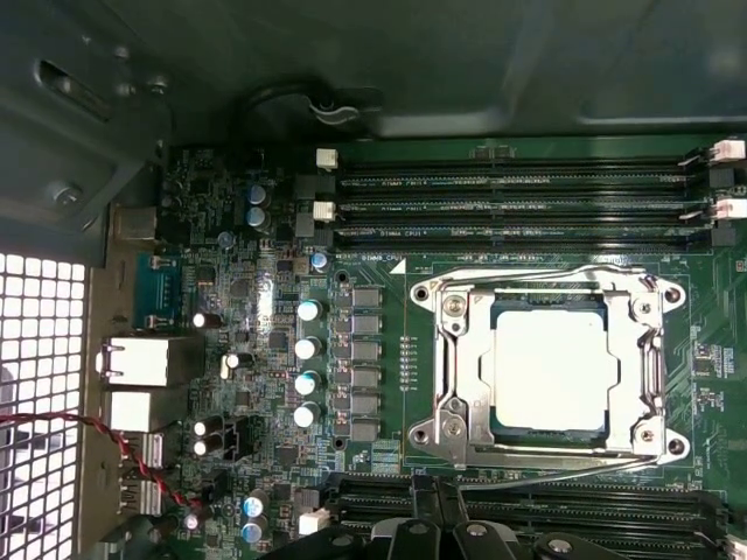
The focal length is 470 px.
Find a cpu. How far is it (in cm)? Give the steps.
Pixel: (551, 369)
Edges: (494, 370), (616, 370)
Span in the image = 616 - 494 = 122 px
Real span ~ 4.4 cm
Depth = focal length * real span / span in the image = 470 * 4.4 / 122 = 17.0 cm
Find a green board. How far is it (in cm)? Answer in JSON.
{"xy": [270, 351], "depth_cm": 19.0}
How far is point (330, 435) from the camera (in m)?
0.185
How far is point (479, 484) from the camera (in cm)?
17.4
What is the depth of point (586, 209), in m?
0.177
